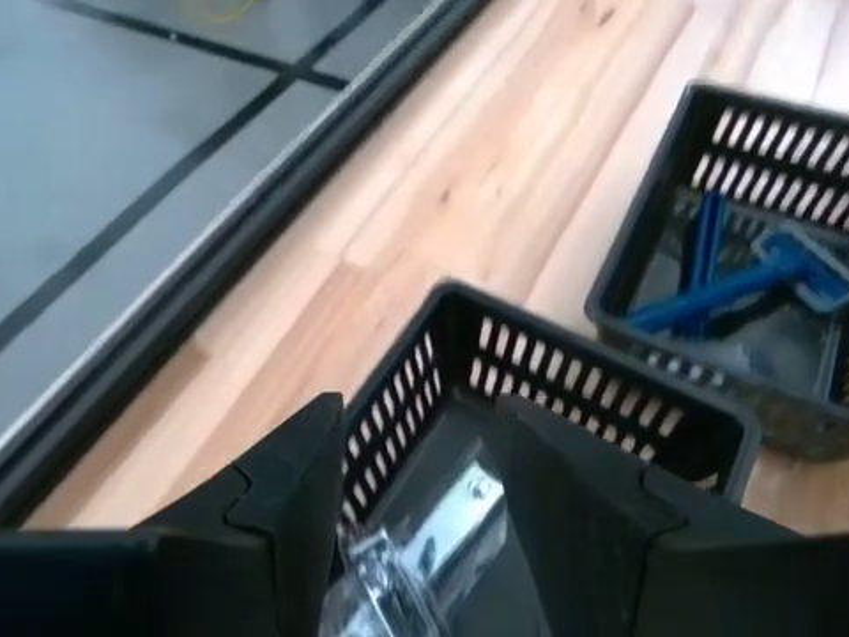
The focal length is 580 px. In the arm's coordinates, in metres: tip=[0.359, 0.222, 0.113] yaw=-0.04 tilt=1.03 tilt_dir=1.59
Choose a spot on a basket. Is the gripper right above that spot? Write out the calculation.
Basket: at (561, 383)
Spot straight below the gripper: (432, 586)
Offset right in the picture ≈ 0.052 m
Offset up in the picture ≈ 0.062 m
Picture right, in the arm's axes = (cos(yaw), sin(yaw)) = (cos(-0.04), sin(-0.04)) = (0.999, -0.040)
Picture up, in the arm's axes = (-sin(yaw), cos(yaw)) = (0.040, 0.999)
Move = offset right × picture right + offset up × picture up = 0.052 × (0.999, -0.040) + 0.062 × (0.040, 0.999) = (0.054, 0.060) m
Goal = tip + move = (0.359, 0.222) + (0.054, 0.060) = (0.413, 0.282) m
Distance to move = √(0.054² + 0.060²) = 0.081 m
Lined up (within 0.02 m)? 0.081 ≥ 0.02, so no
